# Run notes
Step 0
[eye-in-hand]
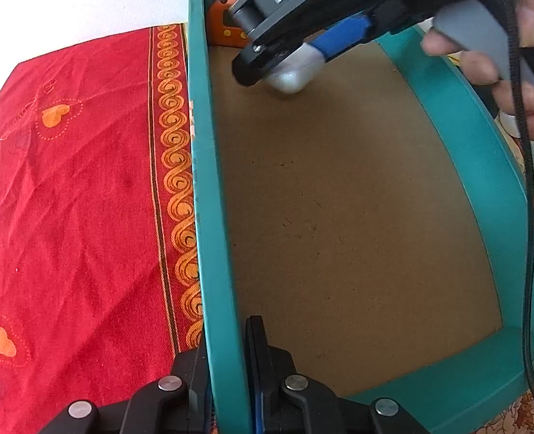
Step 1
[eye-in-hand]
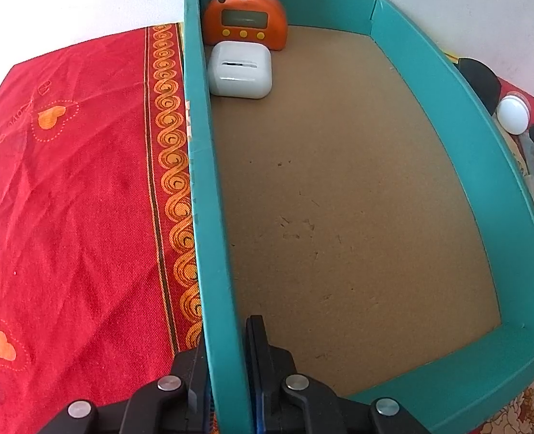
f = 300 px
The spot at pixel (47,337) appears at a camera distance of 119 mm.
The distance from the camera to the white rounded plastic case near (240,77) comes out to 190 mm.
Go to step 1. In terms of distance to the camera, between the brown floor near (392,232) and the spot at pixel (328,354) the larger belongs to the brown floor near (392,232).
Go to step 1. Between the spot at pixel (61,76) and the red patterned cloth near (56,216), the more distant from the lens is the spot at pixel (61,76).
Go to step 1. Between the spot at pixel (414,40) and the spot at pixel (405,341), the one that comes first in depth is the spot at pixel (405,341).
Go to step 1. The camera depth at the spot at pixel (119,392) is 115 mm.
